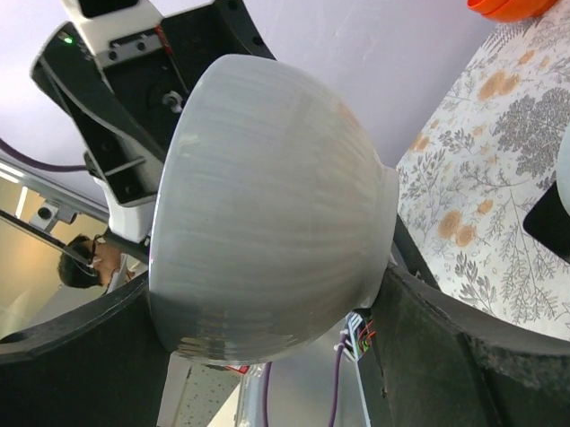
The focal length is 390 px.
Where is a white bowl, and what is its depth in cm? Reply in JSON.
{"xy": [276, 215], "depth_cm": 10.2}
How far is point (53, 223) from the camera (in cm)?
81.6
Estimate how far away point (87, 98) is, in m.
0.22
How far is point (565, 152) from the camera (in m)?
0.21
